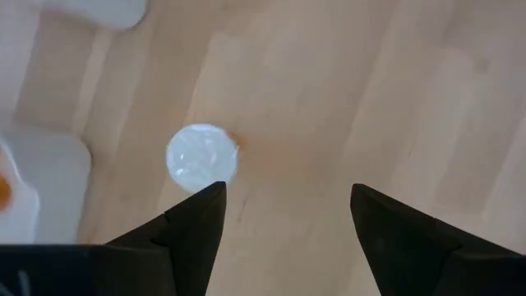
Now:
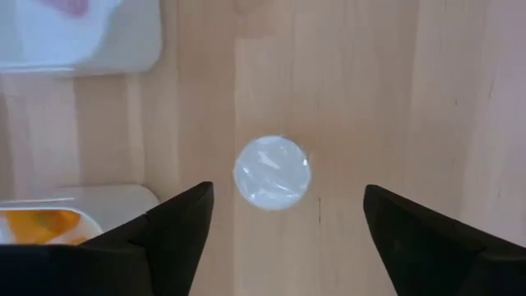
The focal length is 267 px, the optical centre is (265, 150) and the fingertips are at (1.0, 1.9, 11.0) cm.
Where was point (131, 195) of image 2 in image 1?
[65, 143]
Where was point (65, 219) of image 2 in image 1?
out of view
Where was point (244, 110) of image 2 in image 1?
[198, 97]
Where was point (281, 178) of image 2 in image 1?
[207, 163]
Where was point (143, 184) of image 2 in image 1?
[79, 136]
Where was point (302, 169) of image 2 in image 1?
[228, 161]
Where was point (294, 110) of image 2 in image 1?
[243, 112]
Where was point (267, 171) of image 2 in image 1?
[197, 153]
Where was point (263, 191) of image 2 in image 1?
[188, 171]
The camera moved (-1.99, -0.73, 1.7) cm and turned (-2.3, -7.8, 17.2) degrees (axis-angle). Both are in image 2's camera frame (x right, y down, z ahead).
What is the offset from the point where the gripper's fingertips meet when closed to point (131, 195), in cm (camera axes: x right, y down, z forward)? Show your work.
Same point in image 1: (65, 143)
Lens distortion: small, but the parallax is too slight for a reliable depth
Estimated depth ≈ 21.6 cm
Right of the camera ≈ -11.0 cm
Down from the camera ≈ 3.6 cm
Offset = (right, down, depth) - fingertips = (-11.0, 3.6, 21.6) - (1.0, 1.9, 11.0) = (-12.0, 1.7, 10.6) cm
If I closed now, would that point be between the fingertips? no
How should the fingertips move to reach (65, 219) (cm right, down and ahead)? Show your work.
Same point in image 1: out of view, so can't triangulate
Estimated depth ≈ 18.5 cm
Right of the camera ≈ -14.1 cm
Down from the camera ≈ 4.8 cm
Offset = (right, down, depth) - fingertips = (-14.1, 4.8, 18.5) - (1.0, 1.9, 11.0) = (-15.1, 2.9, 7.5) cm
If I closed now, would that point be between the fingertips? no
